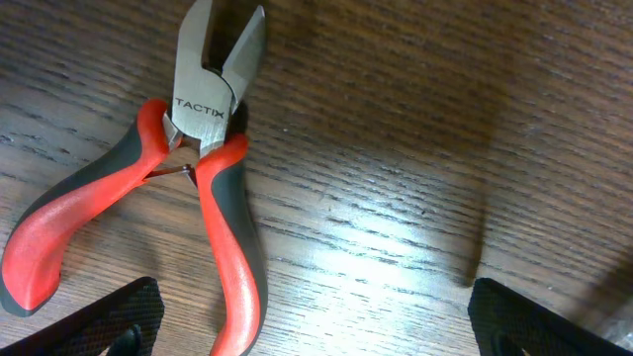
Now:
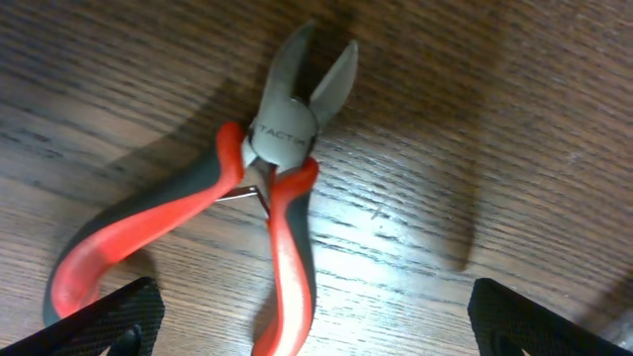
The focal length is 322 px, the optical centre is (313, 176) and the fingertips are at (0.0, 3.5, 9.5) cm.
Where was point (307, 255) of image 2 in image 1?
[249, 238]
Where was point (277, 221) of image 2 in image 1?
[206, 198]
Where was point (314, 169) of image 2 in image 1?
[239, 144]
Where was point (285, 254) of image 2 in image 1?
[220, 236]
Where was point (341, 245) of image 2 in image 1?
[292, 230]
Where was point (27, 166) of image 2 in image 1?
out of view
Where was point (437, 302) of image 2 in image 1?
[404, 293]
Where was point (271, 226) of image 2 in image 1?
[202, 206]
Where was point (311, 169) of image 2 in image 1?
[235, 144]
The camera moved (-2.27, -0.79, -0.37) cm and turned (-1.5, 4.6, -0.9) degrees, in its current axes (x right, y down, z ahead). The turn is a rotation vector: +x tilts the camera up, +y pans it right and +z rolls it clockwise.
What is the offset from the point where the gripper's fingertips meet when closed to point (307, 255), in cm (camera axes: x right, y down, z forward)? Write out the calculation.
In image 1: (249, 238)
Lens distortion: small
Corrected for the turn = (249, 238) rotated by (1.5, -4.6, 0.9) degrees = (221, 229)
Disparity in x = 221 - 307 = -86 px
Pixels from centre = 221 - 313 = -92 px
Depth = (focal length · move right - pixels from centre · move ahead) / disparity = (322 · (-2.27) - (-92) · (-0.37)) / (-86) = (-730.94 - 34.04) / (-86) = -764.98 / (-86) = 8.9 cm
Right of the camera = (x - centre x) · depth / focal length = (307 - 313) · 8.9 / 322 = -0.2 cm
Down from the camera = (y - centre y) · depth / focal length = (255 - 176) · 8.9 / 322 = 2.2 cm
Offset = (right, down, depth) - fingertips = (-0.2, 2.2, 8.9) - (0.0, 3.5, 9.5) = (-0.2, -1.3, -0.6) cm
If I closed now, would that point be between the fingertips? maybe
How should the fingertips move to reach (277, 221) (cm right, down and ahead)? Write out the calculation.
In image 1: (206, 198)
Lens distortion: small
Corrected for the turn = (206, 198) rotated by (1.5, -4.6, 0.9) degrees = (176, 188)
Disparity in x = 176 - 277 = -101 px
Pixels from centre = 176 - 313 = -137 px
Depth = (focal length · move right - pixels from centre · move ahead) / disparity = (322 · (-2.27) - (-137) · (-0.37)) / (-101) = (-730.94 - 50.69) / (-101) = -781.63 / (-101) = 7.7 cm
Right of the camera = (x - centre x) · depth / focal length = (277 - 313) · 7.7 / 322 = -0.9 cm
Down from the camera = (y - centre y) · depth / focal length = (221 - 176) · 7.7 / 322 = 1.1 cm
Offset = (right, down, depth) - fingertips = (-0.9, 1.1, 7.7) - (0.0, 3.5, 9.5) = (-0.9, -2.4, -1.8) cm
If I closed now, would that point be between the fingertips? no
